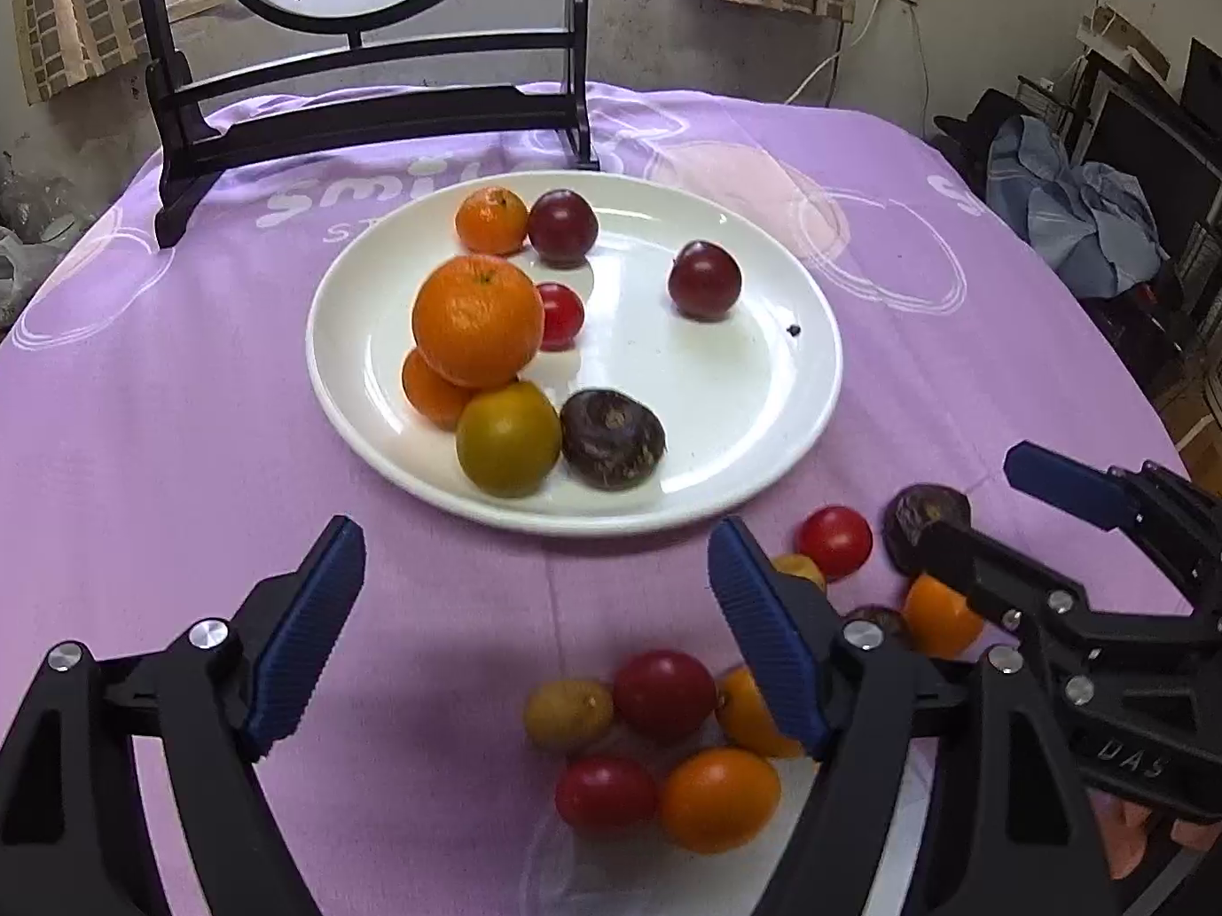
1. With fingers that open to 2cm, is the dark passion fruit @ (x=614, y=439) too wide for the gripper to close around it?
yes
2. Is the large orange mandarin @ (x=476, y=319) too wide for fingers limited to a 3cm opening?
yes
3. If the white plate @ (x=742, y=395) marks the destination, how far should the large orange mandarin @ (x=476, y=319) travel left/right, up/down and forward/back as the camera sees it? Give it in centimetres.
right 11.6cm, down 2.6cm, forward 7.2cm
4. If the dark passion fruit @ (x=614, y=439) marks the destination, how far should the white plate @ (x=742, y=395) travel left/right, up/down and forward/back as the camera sees it? Give it in centimetres.
left 6.9cm, down 1.5cm, back 4.6cm
